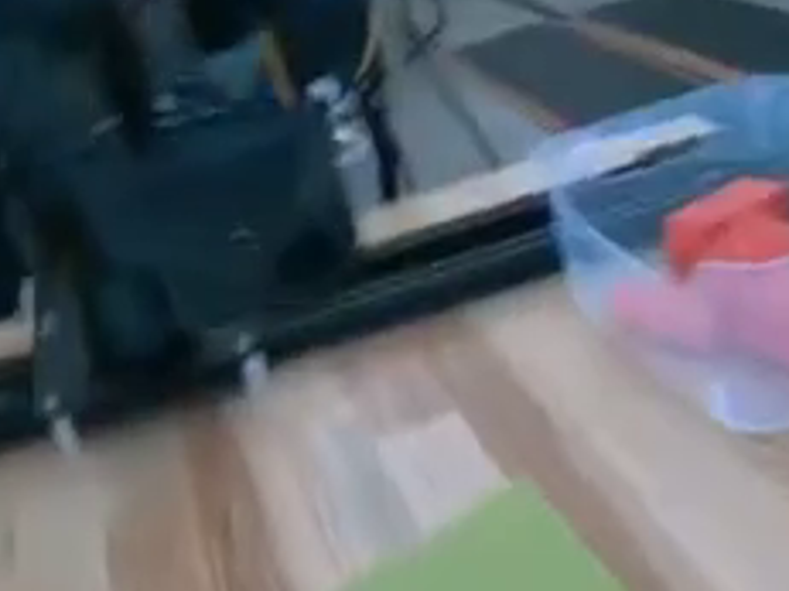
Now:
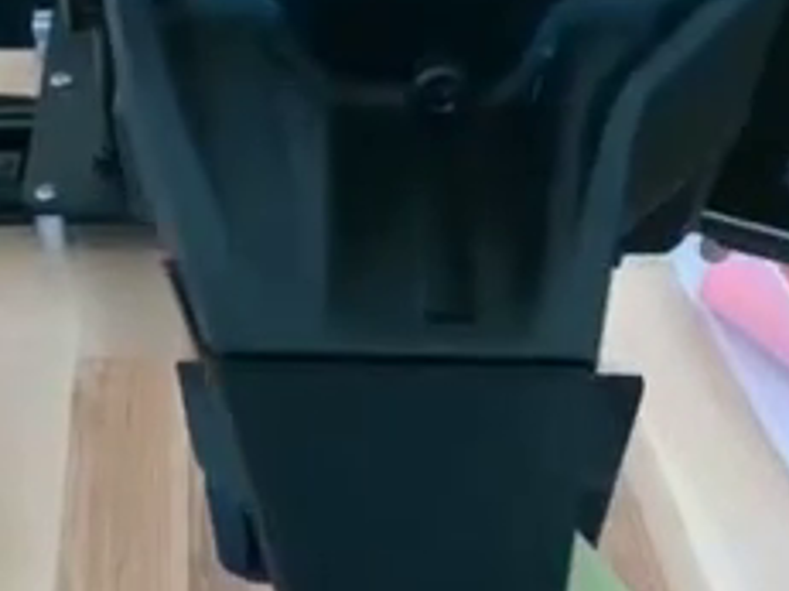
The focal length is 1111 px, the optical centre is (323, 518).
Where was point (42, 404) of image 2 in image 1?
[82, 562]
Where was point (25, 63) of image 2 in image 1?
[20, 331]
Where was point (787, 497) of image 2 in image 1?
[726, 449]
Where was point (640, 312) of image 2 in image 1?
[566, 351]
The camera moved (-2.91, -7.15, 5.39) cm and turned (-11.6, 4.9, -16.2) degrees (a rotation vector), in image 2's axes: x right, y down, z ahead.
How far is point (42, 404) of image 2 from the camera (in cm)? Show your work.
Same point in image 1: (82, 562)
Lens distortion: small
With the camera's turn undone = (82, 562) rotated by (11.6, -4.9, 16.2) degrees = (5, 250)
Parallax in y = 250 - 404 = -154 px
Pixels from centre = 250 - 518 = -268 px
Depth = (focal length * move down - pixels from centre * move ahead) / parallax = (1111 * (-7.15) - (-268) * 5.39) / (-154) = (-7943.65 - (-1444.52)) / (-154) = -6499.13 / (-154) = 42.2 cm
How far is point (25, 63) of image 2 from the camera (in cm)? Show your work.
Same point in image 1: (20, 331)
Lens distortion: small
With the camera's turn undone = (20, 331) rotated by (11.6, -4.9, 16.2) degrees = (-3, -19)
Parallax in y = -19 - 63 = -82 px
Pixels from centre = -19 - 518 = -537 px
Depth = (focal length * move down - pixels from centre * move ahead) / parallax = (1111 * (-7.15) - (-537) * 5.39) / (-82) = (-7943.65 - (-2894.43)) / (-82) = -5049.22 / (-82) = 61.6 cm
